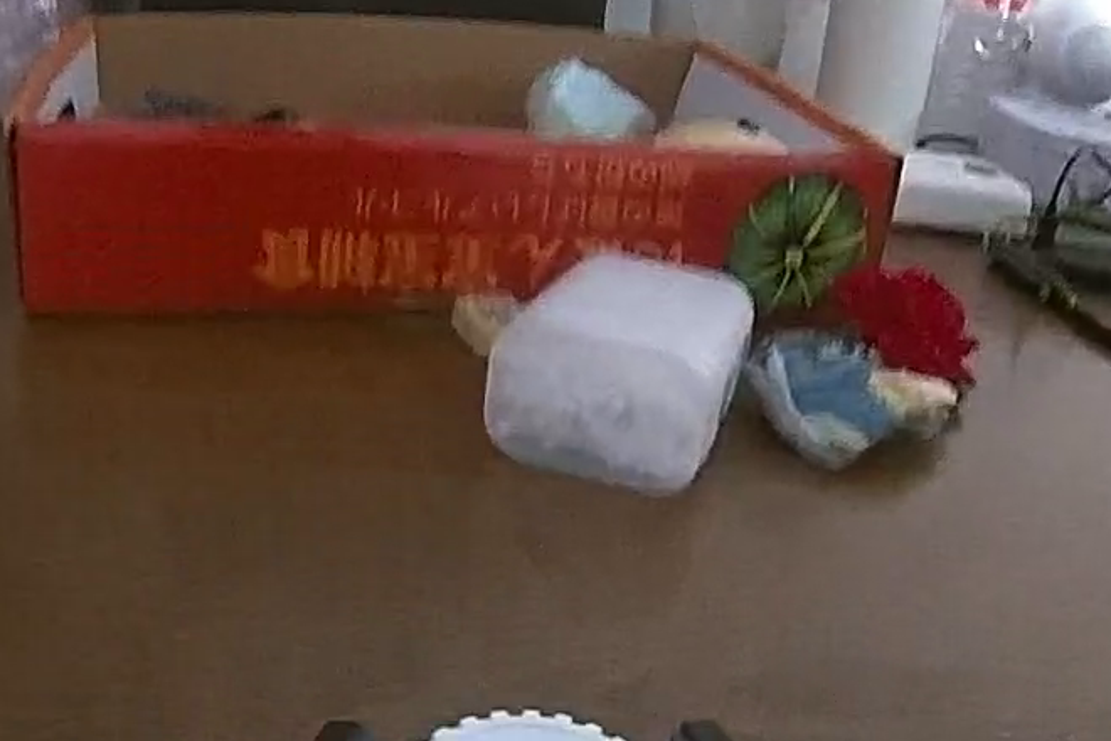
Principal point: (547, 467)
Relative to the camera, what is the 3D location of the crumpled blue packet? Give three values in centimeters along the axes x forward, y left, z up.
39.4, -9.8, 1.6

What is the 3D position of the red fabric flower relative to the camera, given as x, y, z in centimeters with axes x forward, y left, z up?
43.0, -13.5, 4.3

